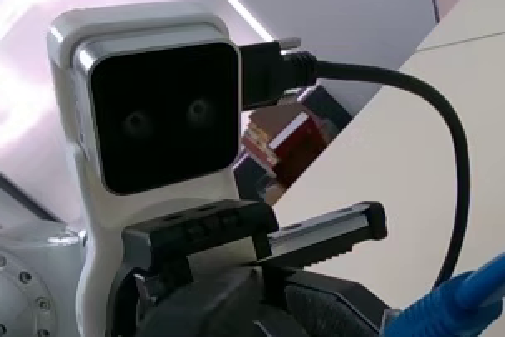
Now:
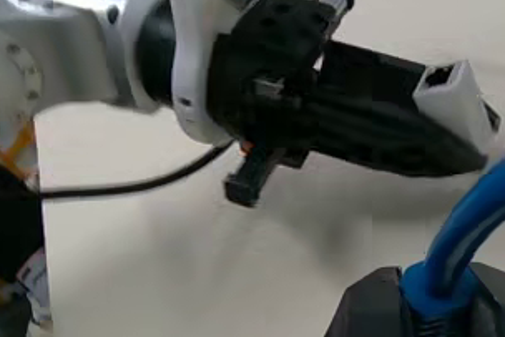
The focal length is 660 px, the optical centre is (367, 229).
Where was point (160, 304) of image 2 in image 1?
out of view
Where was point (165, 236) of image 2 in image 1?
out of view
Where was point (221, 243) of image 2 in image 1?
out of view
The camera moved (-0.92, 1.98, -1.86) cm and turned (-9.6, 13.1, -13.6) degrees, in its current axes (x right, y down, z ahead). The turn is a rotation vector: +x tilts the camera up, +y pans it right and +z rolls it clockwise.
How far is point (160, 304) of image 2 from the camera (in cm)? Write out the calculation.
In image 1: out of view, so can't triangulate
Depth: about 30.8 cm
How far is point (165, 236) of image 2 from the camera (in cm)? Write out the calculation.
In image 1: out of view, so can't triangulate
Depth: about 34.8 cm
